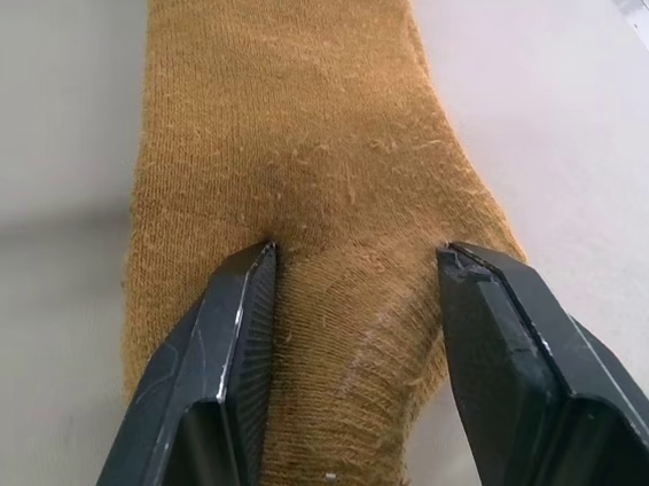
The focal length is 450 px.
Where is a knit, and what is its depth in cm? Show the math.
Pixel: (296, 130)
Endpoints: (133, 199), (505, 220)
Apparent span = √((505 − 133)² + (220 − 199)²) = 373 px
Real span ≈ 8.5 cm
Depth = focal length × real span / apparent span = 450 × 8.5 / 373 = 10.3 cm
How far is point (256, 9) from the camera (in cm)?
11.2
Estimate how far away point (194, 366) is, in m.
0.061
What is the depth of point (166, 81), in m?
0.102
